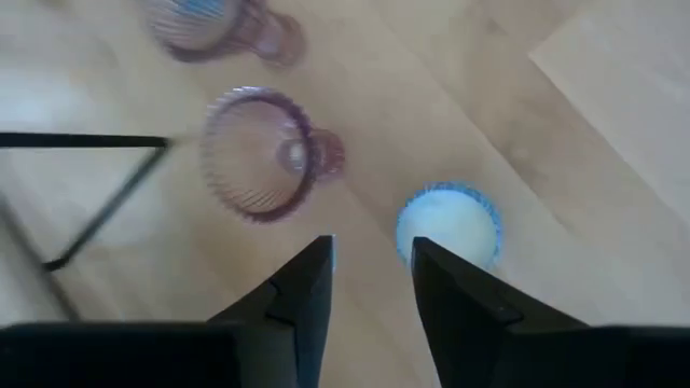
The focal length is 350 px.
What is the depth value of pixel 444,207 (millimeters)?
I'd say 203 mm.
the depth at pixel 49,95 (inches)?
The depth is 13.7 in.
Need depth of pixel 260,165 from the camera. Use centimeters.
Roughly 18.8 cm from the viewpoint.
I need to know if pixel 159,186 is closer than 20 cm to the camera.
Nope
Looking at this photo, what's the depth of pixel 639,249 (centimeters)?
Pixel 639,249 sits about 20.1 cm away.
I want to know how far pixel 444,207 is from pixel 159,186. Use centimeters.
It's about 25.2 cm.
